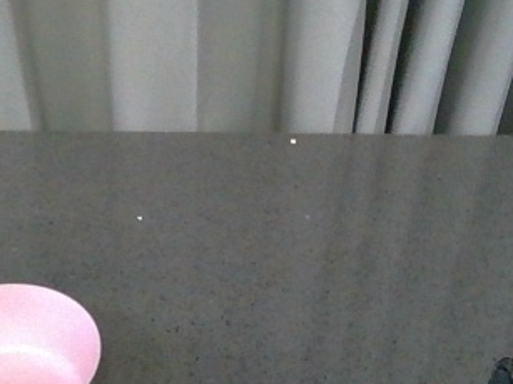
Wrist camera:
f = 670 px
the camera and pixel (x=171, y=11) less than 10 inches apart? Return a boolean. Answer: false
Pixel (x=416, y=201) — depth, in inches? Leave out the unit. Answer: 24.8
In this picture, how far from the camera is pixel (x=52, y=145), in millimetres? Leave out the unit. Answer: 681
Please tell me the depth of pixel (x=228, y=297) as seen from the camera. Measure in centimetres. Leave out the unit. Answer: 48.4
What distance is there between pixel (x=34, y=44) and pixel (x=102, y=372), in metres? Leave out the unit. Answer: 0.405
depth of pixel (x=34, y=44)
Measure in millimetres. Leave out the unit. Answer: 677
